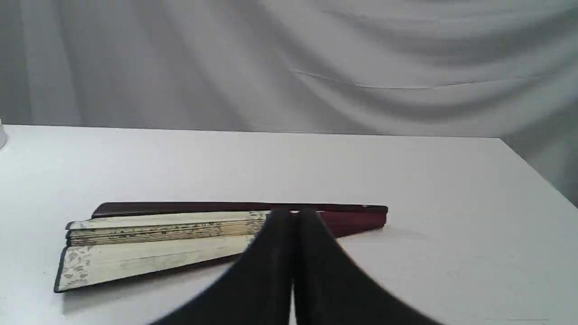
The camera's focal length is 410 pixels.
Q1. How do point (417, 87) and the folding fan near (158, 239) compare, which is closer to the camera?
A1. folding fan near (158, 239)

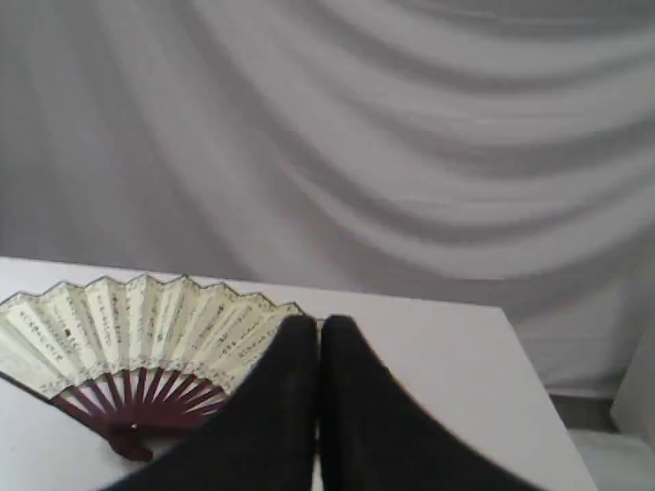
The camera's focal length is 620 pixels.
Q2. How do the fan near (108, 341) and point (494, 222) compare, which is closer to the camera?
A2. fan near (108, 341)

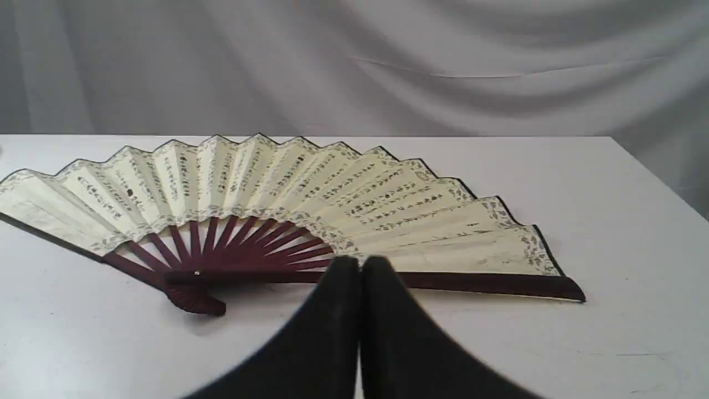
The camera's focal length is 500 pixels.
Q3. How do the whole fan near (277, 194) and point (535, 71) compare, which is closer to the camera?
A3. whole fan near (277, 194)

